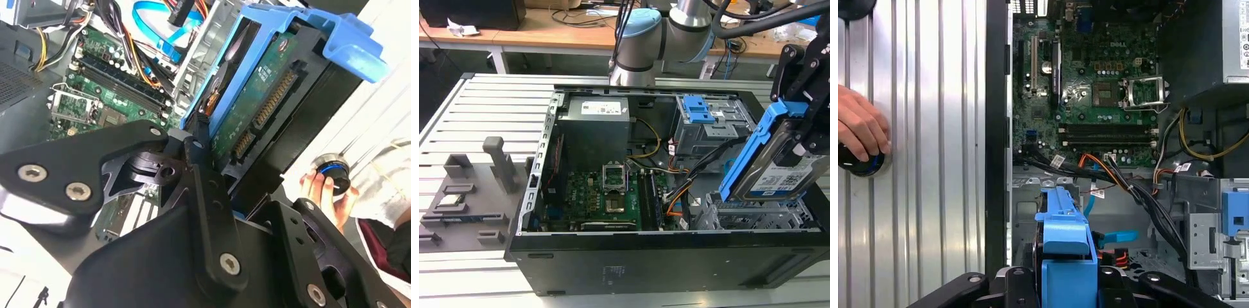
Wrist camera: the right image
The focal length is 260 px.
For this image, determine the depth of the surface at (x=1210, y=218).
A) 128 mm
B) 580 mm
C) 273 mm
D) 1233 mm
C)

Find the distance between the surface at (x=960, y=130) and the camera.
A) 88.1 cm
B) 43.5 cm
B)

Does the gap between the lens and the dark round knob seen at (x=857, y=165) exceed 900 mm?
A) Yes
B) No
B)

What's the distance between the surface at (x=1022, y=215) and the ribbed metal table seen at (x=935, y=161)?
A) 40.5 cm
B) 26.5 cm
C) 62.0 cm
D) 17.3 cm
D)

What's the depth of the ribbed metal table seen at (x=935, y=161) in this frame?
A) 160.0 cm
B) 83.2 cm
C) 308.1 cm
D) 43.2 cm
D)

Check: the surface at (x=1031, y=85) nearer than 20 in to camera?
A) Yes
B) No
A)

